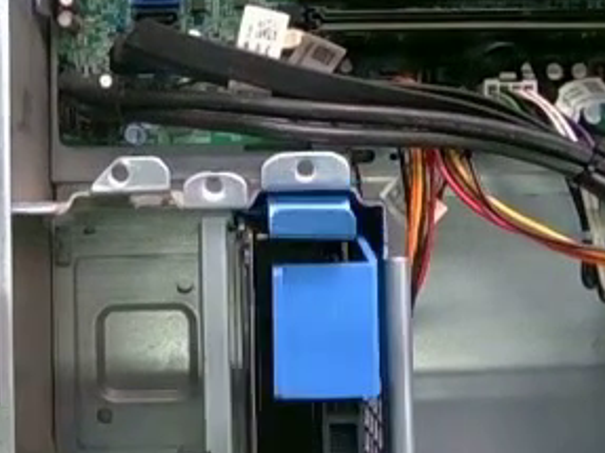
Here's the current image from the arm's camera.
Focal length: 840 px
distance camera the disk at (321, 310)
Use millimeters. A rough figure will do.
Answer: 164
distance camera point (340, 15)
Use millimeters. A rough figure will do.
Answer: 293
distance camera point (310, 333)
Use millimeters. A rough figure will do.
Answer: 164
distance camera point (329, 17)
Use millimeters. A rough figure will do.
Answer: 292
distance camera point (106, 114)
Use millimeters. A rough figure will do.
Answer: 258
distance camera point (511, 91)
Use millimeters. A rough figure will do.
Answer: 284
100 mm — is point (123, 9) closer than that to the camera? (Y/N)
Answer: N
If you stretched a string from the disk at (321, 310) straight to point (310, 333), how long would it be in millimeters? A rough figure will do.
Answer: 5
